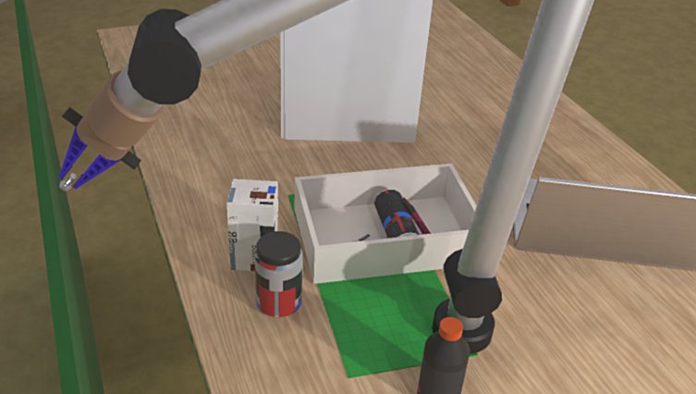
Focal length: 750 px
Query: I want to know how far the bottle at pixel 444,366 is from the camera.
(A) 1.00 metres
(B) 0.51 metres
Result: A
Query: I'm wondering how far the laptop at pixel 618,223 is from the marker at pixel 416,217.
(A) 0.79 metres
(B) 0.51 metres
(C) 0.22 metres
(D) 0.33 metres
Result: D
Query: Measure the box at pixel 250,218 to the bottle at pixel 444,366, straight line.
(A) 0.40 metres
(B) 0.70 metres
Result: A
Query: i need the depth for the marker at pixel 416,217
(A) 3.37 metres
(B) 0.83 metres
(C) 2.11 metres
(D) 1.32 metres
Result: D
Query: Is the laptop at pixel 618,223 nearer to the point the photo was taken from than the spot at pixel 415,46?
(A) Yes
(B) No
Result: A
